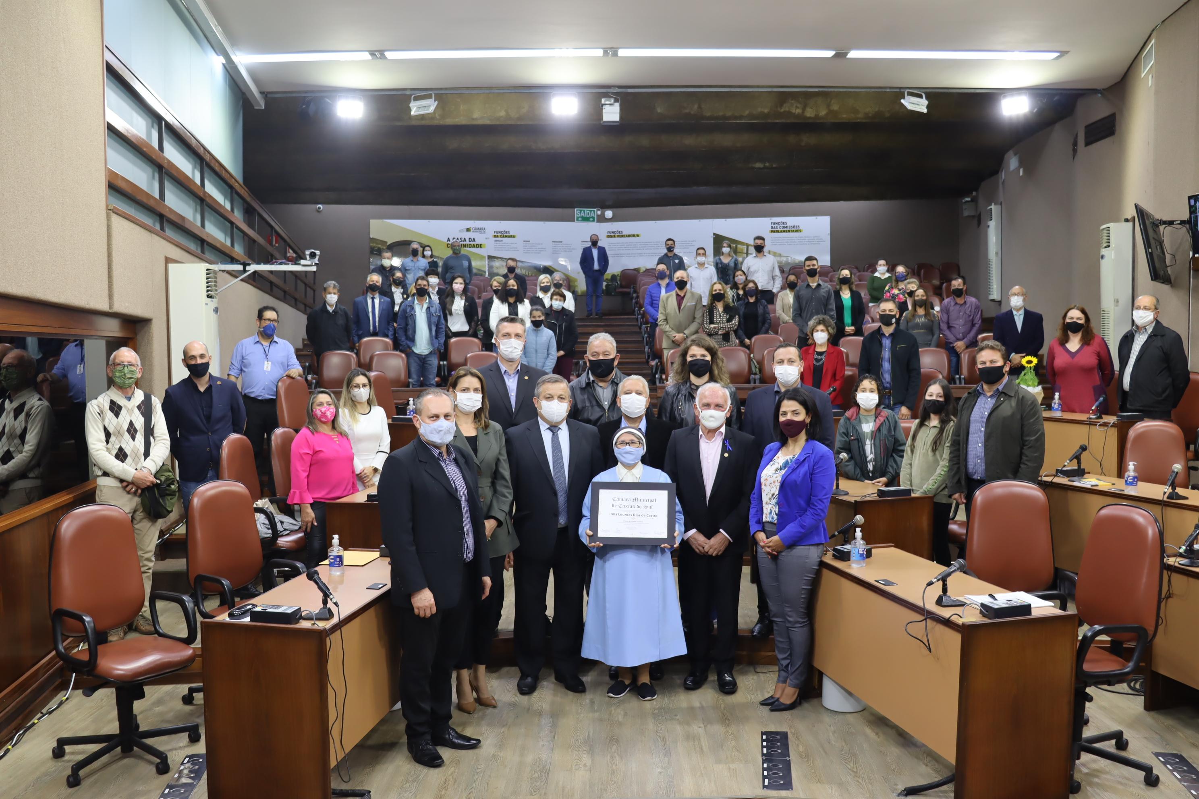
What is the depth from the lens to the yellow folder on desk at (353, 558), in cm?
391.2
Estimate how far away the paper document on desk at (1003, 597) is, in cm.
306.8
